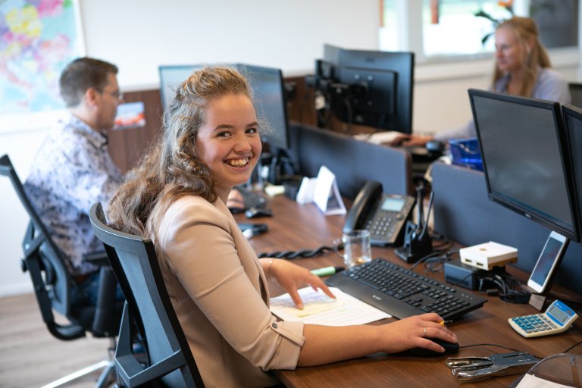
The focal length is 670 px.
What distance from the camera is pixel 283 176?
126 inches

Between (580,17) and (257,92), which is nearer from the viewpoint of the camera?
(257,92)

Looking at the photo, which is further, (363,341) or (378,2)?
(378,2)

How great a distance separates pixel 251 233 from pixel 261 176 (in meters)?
0.84

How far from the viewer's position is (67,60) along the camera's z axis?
4.01m

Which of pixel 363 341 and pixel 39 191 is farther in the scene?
pixel 39 191

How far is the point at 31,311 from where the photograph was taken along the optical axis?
3.77 metres

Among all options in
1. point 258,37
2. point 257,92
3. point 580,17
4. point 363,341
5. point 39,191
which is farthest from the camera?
point 580,17

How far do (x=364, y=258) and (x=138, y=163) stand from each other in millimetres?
747

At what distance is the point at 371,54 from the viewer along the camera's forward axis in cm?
303

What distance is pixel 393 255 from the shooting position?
6.74ft

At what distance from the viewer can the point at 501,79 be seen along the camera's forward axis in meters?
3.68

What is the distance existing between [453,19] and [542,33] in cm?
90

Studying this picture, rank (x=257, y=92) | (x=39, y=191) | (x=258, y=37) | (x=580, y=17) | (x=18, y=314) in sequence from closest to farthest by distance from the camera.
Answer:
(x=39, y=191)
(x=257, y=92)
(x=18, y=314)
(x=258, y=37)
(x=580, y=17)

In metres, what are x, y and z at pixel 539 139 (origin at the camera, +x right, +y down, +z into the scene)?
(0.56, -0.12, 1.52)

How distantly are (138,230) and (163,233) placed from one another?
100 millimetres

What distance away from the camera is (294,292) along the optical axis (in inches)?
66.3

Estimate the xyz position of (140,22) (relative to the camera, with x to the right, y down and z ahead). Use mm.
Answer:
(-929, -1060, 4137)

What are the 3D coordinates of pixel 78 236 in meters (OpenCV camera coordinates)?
(-0.81, 0.16, 2.54)

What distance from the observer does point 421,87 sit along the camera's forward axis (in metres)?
5.11

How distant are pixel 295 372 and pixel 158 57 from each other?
3.24 m

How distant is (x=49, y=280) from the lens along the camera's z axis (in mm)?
2424

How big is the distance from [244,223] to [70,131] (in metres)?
0.80
